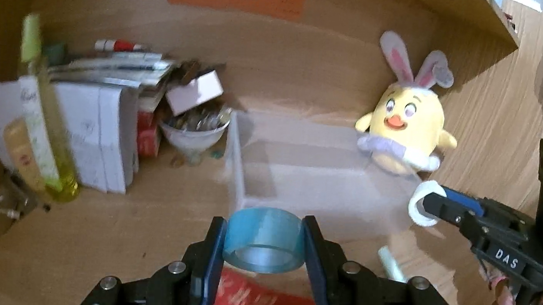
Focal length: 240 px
The blue tape at [264, 241] measures 35 mm across.
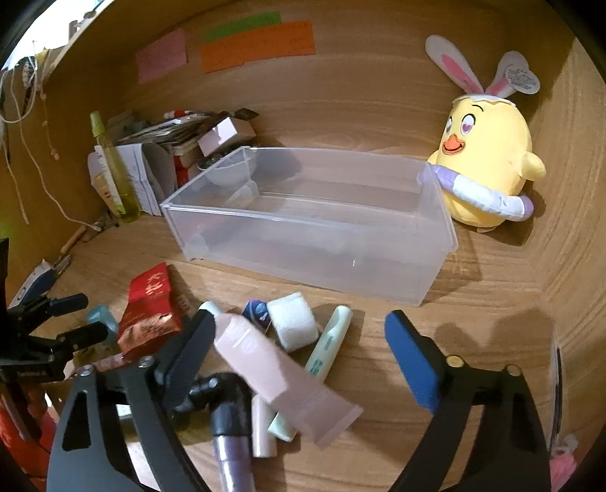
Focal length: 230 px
The white roll at [291, 315] measures 27 mm across.
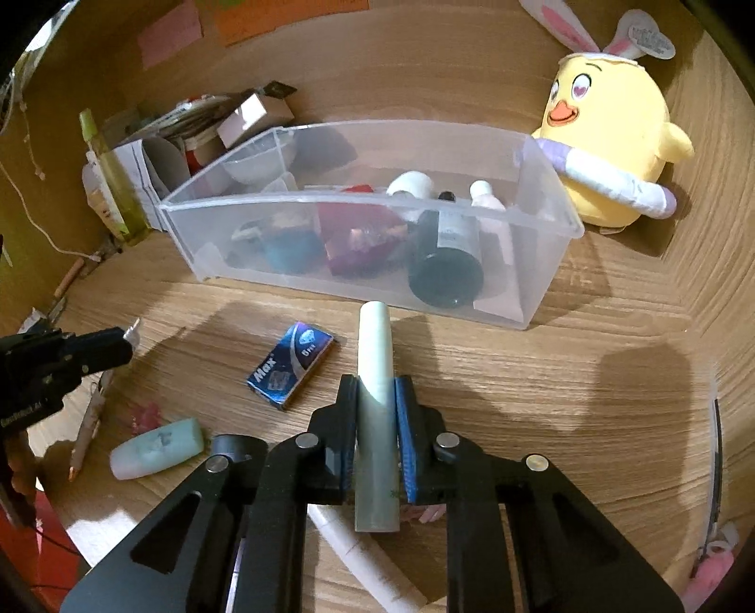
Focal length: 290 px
The bottle at [444, 260] measures 34 mm across.
